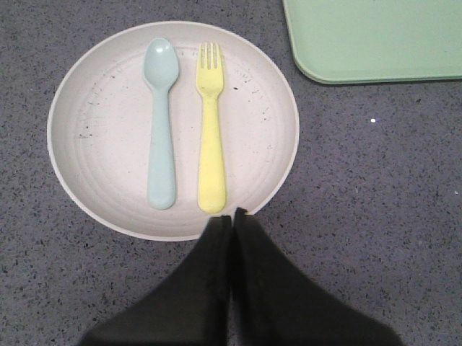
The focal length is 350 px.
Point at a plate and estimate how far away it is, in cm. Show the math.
Pixel: (98, 135)
Edge pixels: (59, 178), (285, 79)
Size in pixels = √((285 - 59)² + (178 - 79)²) = 247 px
Actual size ≈ 19.7 cm
Depth = focal length × actual size / size in pixels = 350 × 19.7 / 247 = 27.9 cm
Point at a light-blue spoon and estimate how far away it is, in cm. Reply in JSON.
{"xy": [161, 68], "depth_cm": 32.4}
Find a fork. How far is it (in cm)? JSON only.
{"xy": [209, 72], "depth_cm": 32.8}
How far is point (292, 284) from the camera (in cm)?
7.4
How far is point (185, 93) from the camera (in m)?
0.328
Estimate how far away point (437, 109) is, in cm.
33.8
